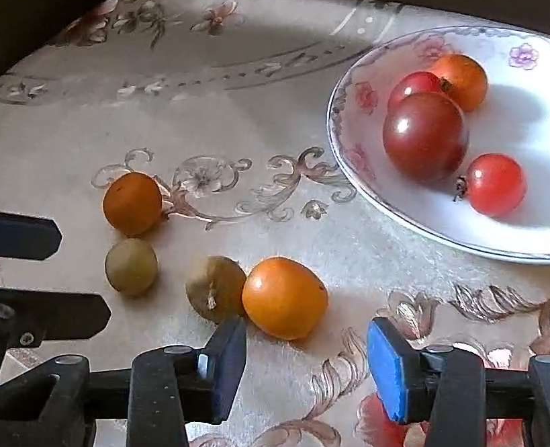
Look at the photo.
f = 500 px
Question: Need depth of the surface at 273,4 from the camera. (in inches) Digits only.
Answer: 15

Question: Need depth of the surface at 501,220 from the camera. (in inches) Digits only.
Answer: 8

Question: Need depth of the surface at 215,96 from the camera. (in inches) Digits only.
Answer: 13

Question: Need depth of the surface at 439,157 from the camera. (in inches) Digits only.
Answer: 9

Question: Need depth of the surface at 242,299 from the camera. (in inches) Digits only.
Answer: 8

Question: Need depth of the surface at 55,245 from the camera. (in inches) Digits only.
Answer: 8

Question: how about the surface at 135,279, is it farther than 20 inches from the camera
Return a boolean.
Answer: False

Question: Distance of the surface at 135,279 relative to the surface at 215,96 in inches? Digits only.
Answer: 6

